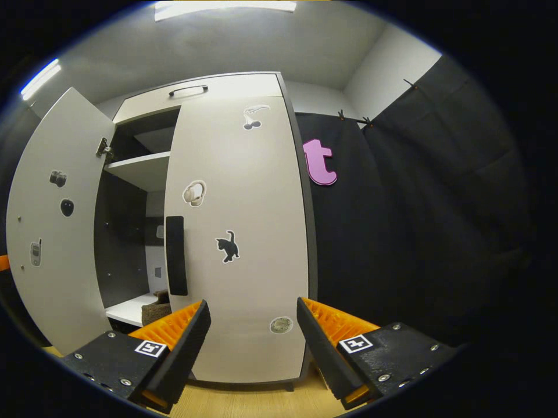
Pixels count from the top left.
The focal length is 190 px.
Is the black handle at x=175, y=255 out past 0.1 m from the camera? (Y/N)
Y

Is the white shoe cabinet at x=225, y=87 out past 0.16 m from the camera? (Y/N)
Y

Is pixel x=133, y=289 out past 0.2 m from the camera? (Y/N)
Y

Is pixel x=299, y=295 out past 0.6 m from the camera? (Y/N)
N

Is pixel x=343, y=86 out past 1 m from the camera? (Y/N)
Y

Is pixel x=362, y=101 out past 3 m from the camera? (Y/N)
N

